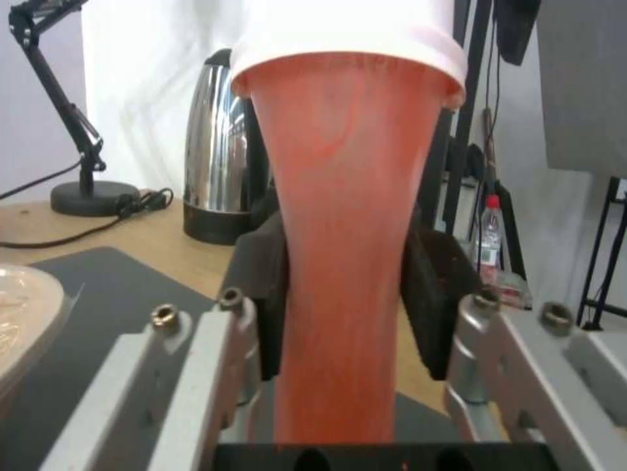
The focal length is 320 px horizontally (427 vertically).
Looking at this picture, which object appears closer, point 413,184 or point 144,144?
point 413,184

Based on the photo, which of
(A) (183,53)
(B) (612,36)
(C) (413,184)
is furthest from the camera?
(B) (612,36)

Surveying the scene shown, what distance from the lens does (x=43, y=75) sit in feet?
1.91

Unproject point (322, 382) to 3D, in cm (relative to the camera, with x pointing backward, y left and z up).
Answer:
(-10.8, -0.2, -3.7)

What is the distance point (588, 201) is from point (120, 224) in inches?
97.63

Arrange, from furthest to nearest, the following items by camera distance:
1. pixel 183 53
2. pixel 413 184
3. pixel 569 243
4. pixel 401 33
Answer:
pixel 569 243
pixel 183 53
pixel 413 184
pixel 401 33

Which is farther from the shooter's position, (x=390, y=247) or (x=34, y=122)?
(x=34, y=122)

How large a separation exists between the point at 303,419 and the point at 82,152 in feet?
2.22

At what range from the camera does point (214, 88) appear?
1.656 feet

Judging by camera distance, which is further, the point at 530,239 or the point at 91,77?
the point at 530,239

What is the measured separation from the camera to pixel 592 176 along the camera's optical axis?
1.91 m

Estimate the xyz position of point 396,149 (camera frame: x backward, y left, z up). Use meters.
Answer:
(-0.090, -0.023, 0.018)

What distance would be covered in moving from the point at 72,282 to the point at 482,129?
2.27 m

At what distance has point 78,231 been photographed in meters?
0.51

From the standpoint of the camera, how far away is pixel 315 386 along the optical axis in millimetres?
109

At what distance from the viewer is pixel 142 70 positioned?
0.79 metres

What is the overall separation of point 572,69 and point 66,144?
1.71m

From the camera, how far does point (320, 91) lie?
0.08 metres

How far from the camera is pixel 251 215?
0.54 m

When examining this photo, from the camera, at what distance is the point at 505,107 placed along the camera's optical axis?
2100 mm

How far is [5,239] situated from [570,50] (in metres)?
1.65

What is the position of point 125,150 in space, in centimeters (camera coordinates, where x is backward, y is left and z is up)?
(-86.0, 51.8, 17.4)

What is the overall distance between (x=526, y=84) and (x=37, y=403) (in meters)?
2.52
